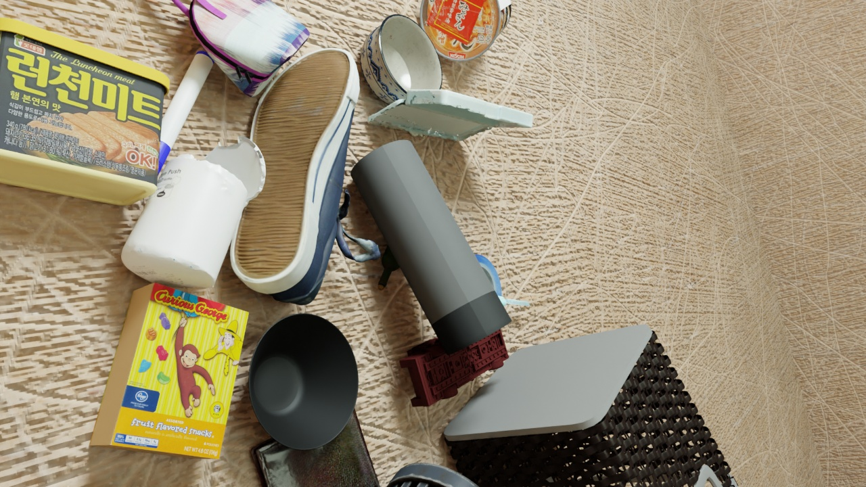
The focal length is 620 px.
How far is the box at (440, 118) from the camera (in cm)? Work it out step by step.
Opposite edges: (388, 105), (530, 127)
Actual size across the view ≈ 18.8 cm
Size in pixels = √((530 − 388)² + (127 − 105)²) = 144 px
Depth = focal length × actual size ÷ size in pixels = 620 × 18.8 ÷ 144 = 80.9 cm
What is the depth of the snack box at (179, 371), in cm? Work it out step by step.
Opposite edges: (188, 292), (155, 451)
Actual size across the view ≈ 13.5 cm
Size in pixels = √((188 − 155)² + (451 − 292)²) = 162 px
Depth = focal length × actual size ÷ size in pixels = 620 × 13.5 ÷ 162 = 51.7 cm
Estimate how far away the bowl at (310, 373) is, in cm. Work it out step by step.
Opposite edges: (303, 313), (303, 449)
Actual size across the view ≈ 12.9 cm
Size in pixels = 449 − 313 = 136 px
Depth = focal length × actual size ÷ size in pixels = 620 × 12.9 ÷ 136 = 58.8 cm
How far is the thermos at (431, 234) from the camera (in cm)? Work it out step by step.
Opposite edges: (376, 148), (480, 341)
Actual size across the view ≈ 25.1 cm
Size in pixels = √((480 − 376)² + (341 − 148)²) = 219 px
Depth = focal length × actual size ÷ size in pixels = 620 × 25.1 ÷ 219 = 71.1 cm
